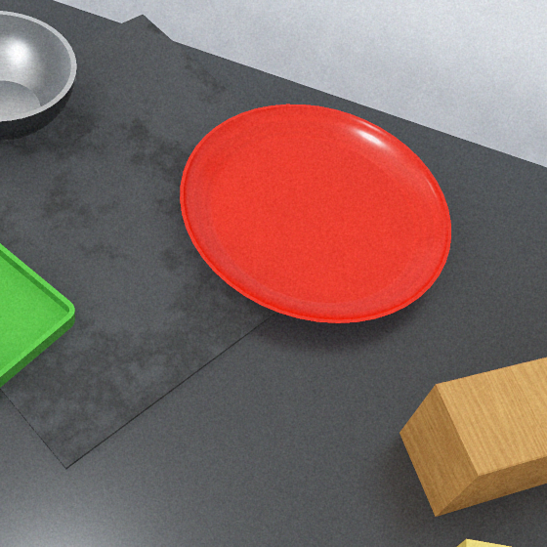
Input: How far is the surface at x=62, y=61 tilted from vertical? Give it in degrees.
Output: 17
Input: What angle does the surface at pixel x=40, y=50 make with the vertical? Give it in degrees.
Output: 25
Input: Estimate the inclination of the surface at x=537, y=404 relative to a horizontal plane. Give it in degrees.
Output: 0
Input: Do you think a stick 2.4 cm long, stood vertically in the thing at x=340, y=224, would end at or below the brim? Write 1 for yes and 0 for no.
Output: 0
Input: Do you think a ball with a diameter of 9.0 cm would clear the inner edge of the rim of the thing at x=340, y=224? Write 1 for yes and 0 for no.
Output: 1
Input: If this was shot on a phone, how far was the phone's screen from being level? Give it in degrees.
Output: 36
